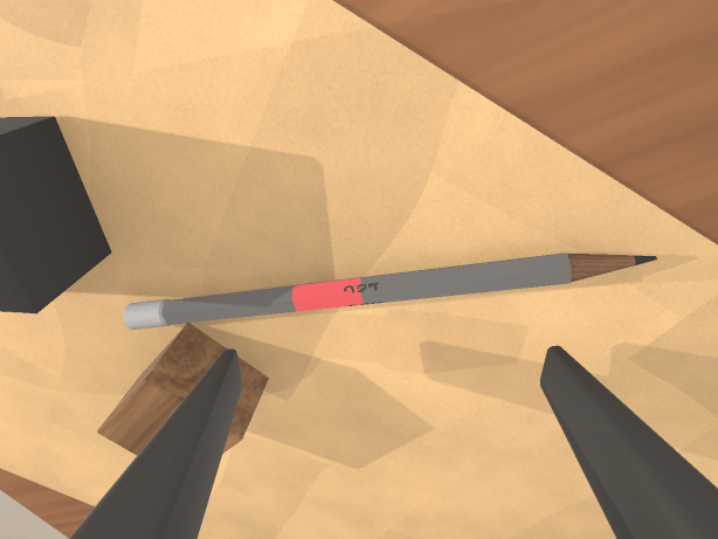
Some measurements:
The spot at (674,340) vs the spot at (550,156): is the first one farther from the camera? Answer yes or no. yes
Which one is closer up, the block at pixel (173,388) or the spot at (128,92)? the spot at (128,92)
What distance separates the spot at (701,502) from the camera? 0.074 meters
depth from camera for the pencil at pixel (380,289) 0.116 meters
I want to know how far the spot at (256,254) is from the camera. 0.126 meters
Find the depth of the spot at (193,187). 0.117 meters
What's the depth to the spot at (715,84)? 0.087 meters
